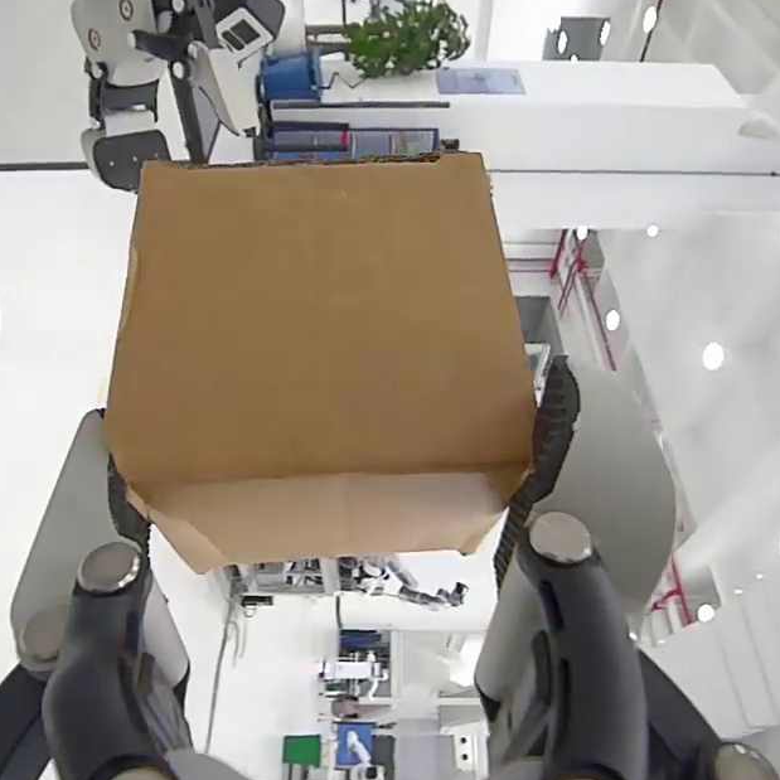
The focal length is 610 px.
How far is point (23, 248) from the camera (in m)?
2.010
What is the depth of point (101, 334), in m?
2.564
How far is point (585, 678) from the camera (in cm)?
7.2
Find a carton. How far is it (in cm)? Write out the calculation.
Location: (316, 335)
Edge pixels: (113, 370), (527, 356)
Size in the image = √((527 − 113)² + (370 − 356)²) = 414 px
Actual size ≈ 7.6 cm
Depth = focal length × actual size / size in the image = 610 × 7.6 / 414 = 11.2 cm
